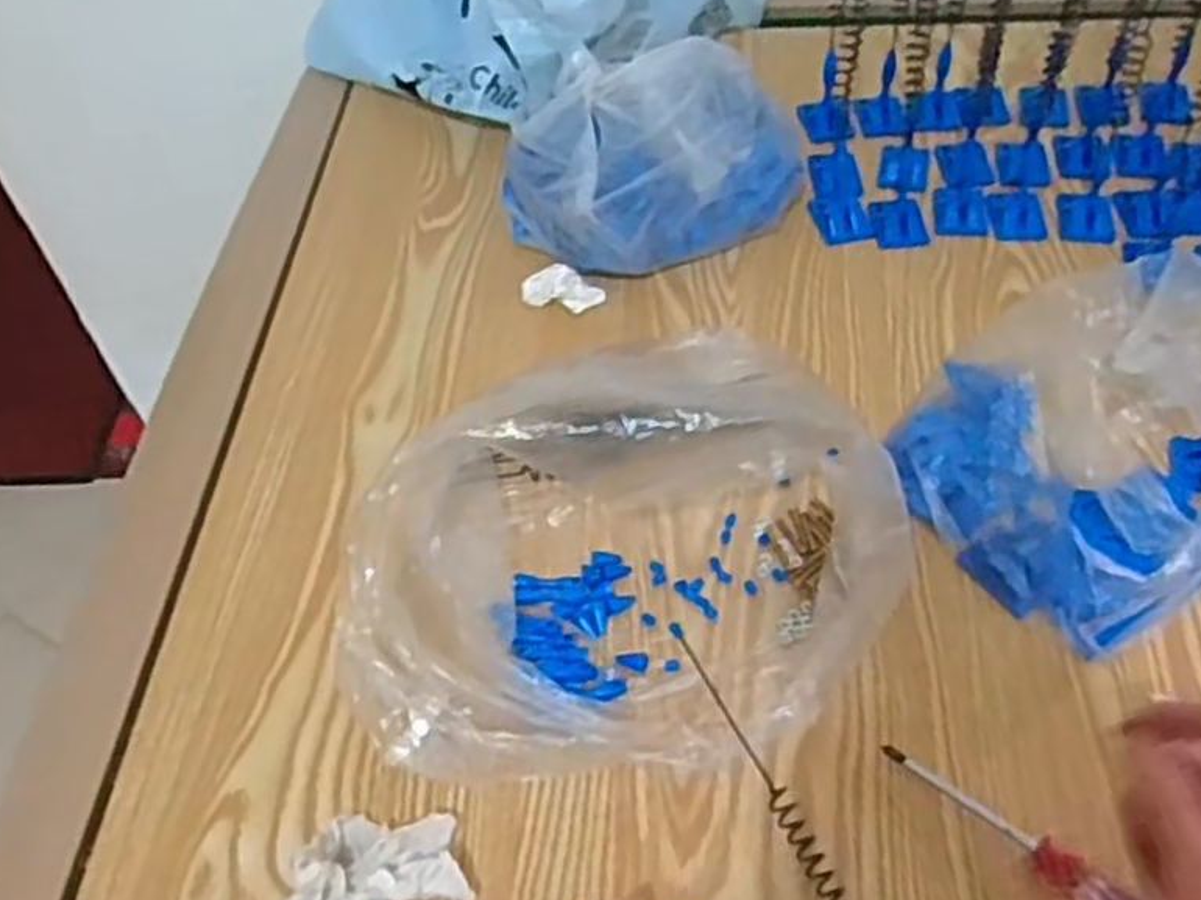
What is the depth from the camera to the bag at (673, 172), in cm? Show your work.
Opposite edges: (504, 158), (805, 158)
Real span across the line of sight ≈ 19.6 cm
Apparent span = 805 − 504 = 301 px
Focal length ≈ 1100 px
Distance = focal length × real span ÷ apparent span = 1100 × 19.6 ÷ 301 = 71.6 cm
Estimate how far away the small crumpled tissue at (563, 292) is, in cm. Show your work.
Opposite edges: (522, 282), (607, 298)
Real span across the line of sight ≈ 5.5 cm
Apparent span = √((607 − 522)² + (298 − 282)²) = 86 px
Distance = focal length × real span ÷ apparent span = 1100 × 5.5 ÷ 86 = 70.3 cm
